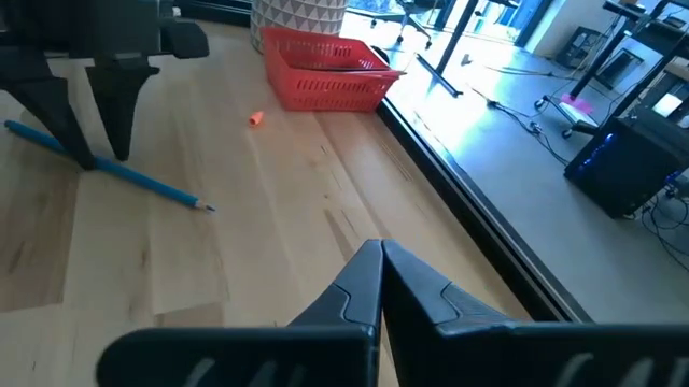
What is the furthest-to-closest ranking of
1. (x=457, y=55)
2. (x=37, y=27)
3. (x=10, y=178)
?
(x=457, y=55) > (x=10, y=178) > (x=37, y=27)

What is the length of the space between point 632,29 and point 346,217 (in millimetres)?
3580

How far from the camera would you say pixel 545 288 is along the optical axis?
0.297 metres

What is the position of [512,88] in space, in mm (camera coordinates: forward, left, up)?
(3586, -1660, 1092)

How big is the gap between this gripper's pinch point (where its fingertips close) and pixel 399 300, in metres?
0.030

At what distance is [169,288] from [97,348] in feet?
0.152

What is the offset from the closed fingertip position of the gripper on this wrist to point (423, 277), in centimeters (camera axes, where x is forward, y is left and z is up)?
(-3.1, -0.6, 0.0)

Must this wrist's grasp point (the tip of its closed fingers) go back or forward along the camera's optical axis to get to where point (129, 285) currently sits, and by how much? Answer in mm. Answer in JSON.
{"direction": "forward", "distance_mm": 104}

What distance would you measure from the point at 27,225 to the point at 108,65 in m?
0.116

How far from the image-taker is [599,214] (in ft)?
7.328

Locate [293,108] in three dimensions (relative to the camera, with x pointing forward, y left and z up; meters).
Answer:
(0.410, 0.068, 0.102)

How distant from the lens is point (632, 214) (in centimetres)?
232.6

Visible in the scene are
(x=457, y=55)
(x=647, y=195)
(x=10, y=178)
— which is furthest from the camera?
(x=457, y=55)

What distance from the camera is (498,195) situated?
6.711ft

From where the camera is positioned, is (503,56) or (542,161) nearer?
(542,161)

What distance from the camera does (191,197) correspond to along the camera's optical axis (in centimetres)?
27.1

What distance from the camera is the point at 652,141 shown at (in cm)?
208.4

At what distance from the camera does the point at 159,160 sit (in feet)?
0.967

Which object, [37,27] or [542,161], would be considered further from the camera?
[542,161]

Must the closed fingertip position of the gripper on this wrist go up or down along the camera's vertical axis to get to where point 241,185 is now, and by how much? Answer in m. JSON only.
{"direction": "up", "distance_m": 0.026}

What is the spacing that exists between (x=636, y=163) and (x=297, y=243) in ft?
8.587

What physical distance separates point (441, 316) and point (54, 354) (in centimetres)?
21.2

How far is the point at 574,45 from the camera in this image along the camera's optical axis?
14.356 ft

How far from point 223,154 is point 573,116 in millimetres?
3574

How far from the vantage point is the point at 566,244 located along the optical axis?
1887 millimetres

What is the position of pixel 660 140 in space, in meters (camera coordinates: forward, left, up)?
(2.119, -1.888, 0.333)

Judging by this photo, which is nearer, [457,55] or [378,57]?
[378,57]
